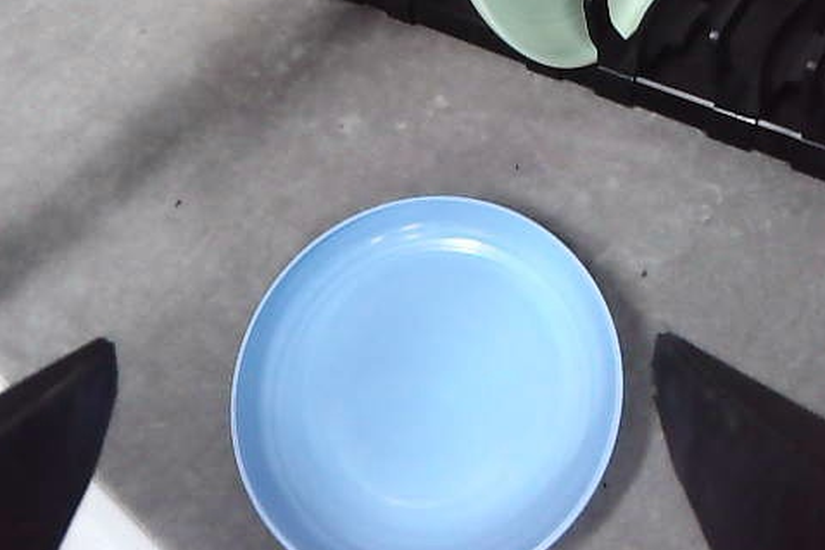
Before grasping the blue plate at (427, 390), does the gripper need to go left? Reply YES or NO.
NO
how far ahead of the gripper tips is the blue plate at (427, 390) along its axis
About 0.226 metres
